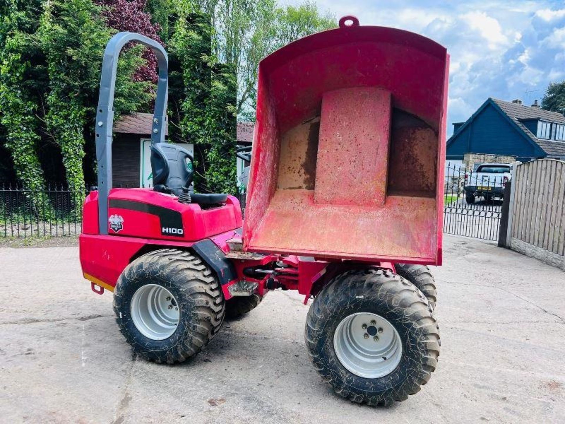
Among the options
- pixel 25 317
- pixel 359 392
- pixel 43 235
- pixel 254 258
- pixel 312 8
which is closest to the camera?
pixel 359 392

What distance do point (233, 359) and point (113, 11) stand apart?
475 inches

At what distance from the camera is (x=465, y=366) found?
392cm

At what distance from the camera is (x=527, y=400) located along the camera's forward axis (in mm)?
3354

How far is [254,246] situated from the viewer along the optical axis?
3.46 meters

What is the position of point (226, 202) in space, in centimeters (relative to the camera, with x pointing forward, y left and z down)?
(466, 56, -10)

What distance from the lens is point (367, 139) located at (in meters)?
3.66

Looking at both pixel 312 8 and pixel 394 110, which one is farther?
pixel 312 8

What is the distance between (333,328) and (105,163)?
7.85ft

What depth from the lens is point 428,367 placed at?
3.05 meters

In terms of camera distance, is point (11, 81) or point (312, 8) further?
point (312, 8)

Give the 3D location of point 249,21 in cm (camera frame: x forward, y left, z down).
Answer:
(1542, 112, -638)

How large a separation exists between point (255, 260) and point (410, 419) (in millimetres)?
1666

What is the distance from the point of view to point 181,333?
364 centimetres

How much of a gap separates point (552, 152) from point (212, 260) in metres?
31.4

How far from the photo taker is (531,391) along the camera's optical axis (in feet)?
11.5

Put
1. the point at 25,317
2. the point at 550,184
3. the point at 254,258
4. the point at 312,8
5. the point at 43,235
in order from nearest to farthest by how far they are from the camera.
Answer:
the point at 254,258 < the point at 25,317 < the point at 550,184 < the point at 43,235 < the point at 312,8

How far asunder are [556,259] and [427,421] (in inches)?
242

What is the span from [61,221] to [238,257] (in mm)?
8452

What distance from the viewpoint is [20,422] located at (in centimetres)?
293

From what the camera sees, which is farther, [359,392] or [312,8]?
[312,8]

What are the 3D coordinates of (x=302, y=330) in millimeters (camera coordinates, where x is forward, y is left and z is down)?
(4707, -206, 1205)

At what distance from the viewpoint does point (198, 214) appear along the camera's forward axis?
12.8ft
